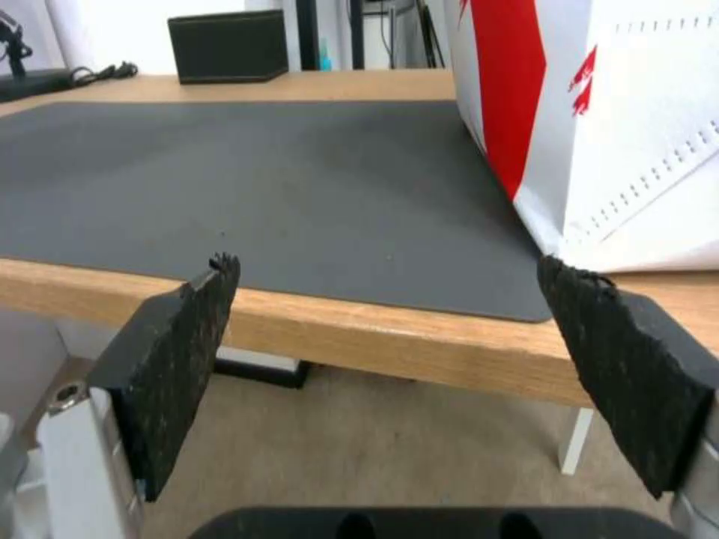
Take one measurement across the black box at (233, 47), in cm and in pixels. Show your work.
Physical span ≈ 22.9 cm
Opposite edges: (174, 52), (285, 44)
Apparent span = √((285 - 174)² + (52 - 44)²) = 111 px
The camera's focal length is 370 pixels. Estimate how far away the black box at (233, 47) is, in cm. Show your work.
Distance = focal length × physical span / apparent span = 370 × 22.9 / 111 = 76.3 cm
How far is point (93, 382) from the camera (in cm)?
7.3
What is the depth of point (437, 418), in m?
1.182
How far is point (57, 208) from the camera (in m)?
0.347
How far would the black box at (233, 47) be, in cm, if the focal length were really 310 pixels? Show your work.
Distance = focal length × physical span / apparent span = 310 × 22.9 / 111 = 64.0 cm
